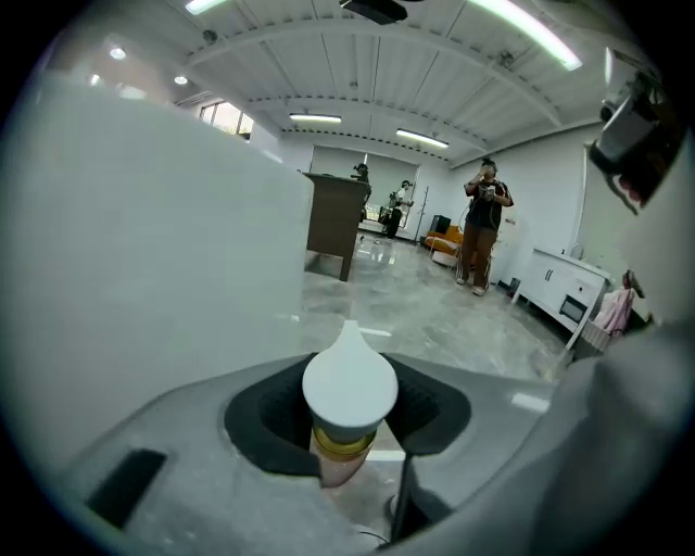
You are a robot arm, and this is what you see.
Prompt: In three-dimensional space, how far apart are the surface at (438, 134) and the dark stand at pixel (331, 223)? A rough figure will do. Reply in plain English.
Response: The straight-line distance between the surface at (438, 134) and the dark stand at pixel (331, 223) is 13 feet.

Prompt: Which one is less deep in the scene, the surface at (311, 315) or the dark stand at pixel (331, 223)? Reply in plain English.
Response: Of the two, the surface at (311, 315) and the dark stand at pixel (331, 223), the one nearest the camera is the surface at (311, 315).

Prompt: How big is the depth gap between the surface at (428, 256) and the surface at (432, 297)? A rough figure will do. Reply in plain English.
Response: The distance from the camera to the surface at (428, 256) exceeds that to the surface at (432, 297) by 6 feet.

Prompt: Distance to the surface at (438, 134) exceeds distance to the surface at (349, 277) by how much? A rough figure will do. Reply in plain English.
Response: In this image, the surface at (438, 134) is behind the surface at (349, 277) by roughly 5 feet.

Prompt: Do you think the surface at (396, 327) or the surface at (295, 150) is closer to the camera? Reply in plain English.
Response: Depth-wise, of the surface at (396, 327) and the surface at (295, 150), the nearer is the surface at (396, 327).

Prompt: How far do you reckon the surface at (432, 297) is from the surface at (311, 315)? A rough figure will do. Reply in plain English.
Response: The surface at (432, 297) and the surface at (311, 315) are 4 feet apart.

